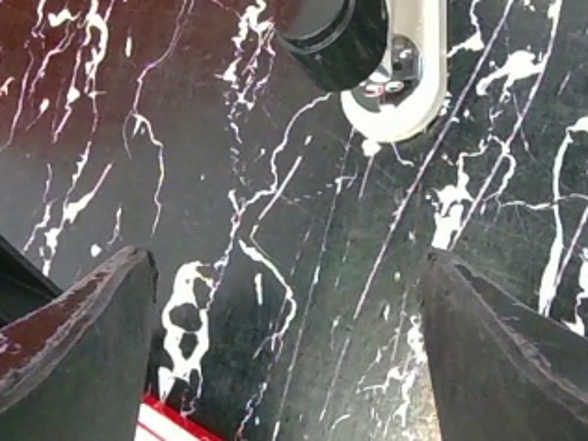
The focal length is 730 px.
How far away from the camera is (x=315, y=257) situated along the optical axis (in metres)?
0.256

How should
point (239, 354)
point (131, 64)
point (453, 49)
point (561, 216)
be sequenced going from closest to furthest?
point (561, 216), point (453, 49), point (239, 354), point (131, 64)

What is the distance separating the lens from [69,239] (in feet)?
1.081

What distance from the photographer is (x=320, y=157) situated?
10.37 inches

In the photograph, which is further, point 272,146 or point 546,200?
point 272,146

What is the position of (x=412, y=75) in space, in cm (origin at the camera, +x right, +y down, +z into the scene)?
(3.9, -4.8, 23.9)

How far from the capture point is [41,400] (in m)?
0.083

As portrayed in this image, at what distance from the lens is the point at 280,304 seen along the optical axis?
26.1 centimetres

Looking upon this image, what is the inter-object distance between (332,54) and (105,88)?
0.169 metres

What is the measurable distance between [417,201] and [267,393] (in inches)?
3.33

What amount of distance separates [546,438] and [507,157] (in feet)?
0.522

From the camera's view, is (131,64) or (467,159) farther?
(131,64)

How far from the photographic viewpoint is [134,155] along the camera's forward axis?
12.50 inches

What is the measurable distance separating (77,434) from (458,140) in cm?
17.0

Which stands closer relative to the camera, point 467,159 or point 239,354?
point 467,159

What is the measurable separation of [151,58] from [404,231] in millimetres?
152

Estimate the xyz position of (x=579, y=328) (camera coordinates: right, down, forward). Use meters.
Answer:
(0.079, 0.030, 0.204)

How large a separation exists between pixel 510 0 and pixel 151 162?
159 mm

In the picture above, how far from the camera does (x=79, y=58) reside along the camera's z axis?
354 millimetres

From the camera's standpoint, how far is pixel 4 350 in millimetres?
94

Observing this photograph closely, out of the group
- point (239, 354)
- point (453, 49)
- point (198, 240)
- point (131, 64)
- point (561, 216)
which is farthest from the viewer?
point (131, 64)

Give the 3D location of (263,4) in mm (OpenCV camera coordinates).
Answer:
(-13, -88, 294)

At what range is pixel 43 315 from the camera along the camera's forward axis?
10.9 cm
